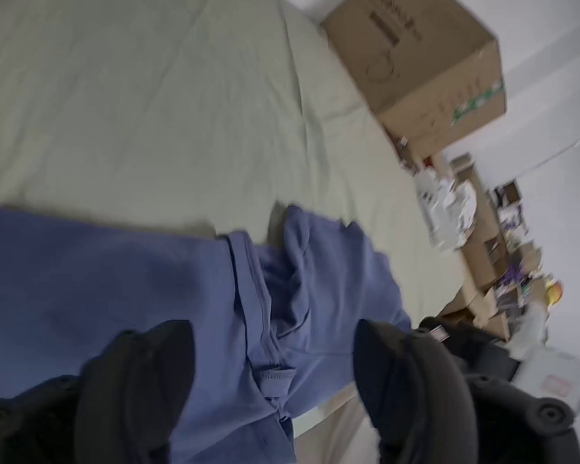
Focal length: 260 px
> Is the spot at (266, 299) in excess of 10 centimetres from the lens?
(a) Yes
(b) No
a
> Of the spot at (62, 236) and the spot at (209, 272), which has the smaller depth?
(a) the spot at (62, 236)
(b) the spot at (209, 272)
a
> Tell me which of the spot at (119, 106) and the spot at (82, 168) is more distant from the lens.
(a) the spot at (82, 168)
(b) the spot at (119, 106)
b
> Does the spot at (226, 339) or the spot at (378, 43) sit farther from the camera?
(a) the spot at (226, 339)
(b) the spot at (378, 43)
b
